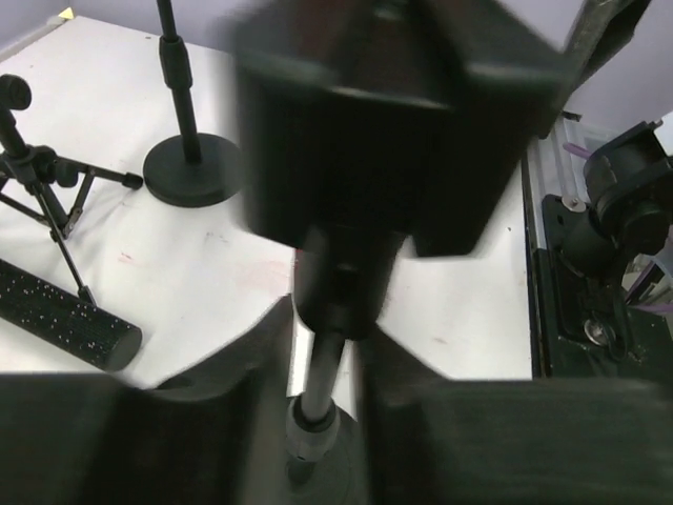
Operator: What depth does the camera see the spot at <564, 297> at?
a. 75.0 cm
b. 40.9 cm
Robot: b
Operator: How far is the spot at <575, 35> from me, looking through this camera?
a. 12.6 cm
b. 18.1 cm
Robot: a
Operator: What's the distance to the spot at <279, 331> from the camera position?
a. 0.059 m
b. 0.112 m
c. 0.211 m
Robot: b
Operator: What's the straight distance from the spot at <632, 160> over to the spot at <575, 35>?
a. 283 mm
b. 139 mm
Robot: a
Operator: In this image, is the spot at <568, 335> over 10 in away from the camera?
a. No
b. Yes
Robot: b
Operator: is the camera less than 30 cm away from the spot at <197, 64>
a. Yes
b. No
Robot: b
